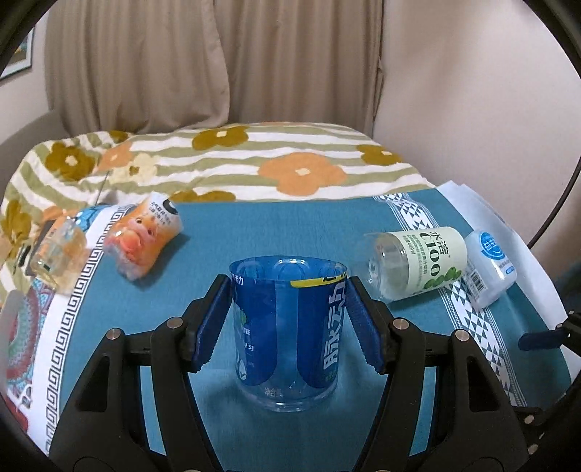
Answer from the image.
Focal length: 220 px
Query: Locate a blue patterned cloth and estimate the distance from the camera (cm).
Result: [254, 232], 25.5 centimeters
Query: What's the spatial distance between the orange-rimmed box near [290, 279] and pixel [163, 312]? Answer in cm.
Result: I can't spot any orange-rimmed box.
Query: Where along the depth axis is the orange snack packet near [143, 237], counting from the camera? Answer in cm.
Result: It's roughly 17.6 centimeters from the lens.
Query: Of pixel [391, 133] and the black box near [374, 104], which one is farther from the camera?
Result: I can't spot any black box.
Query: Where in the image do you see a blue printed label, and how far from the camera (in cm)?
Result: [287, 327], 8.7 centimeters
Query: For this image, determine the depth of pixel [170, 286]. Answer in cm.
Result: Its depth is about 19.0 centimeters.
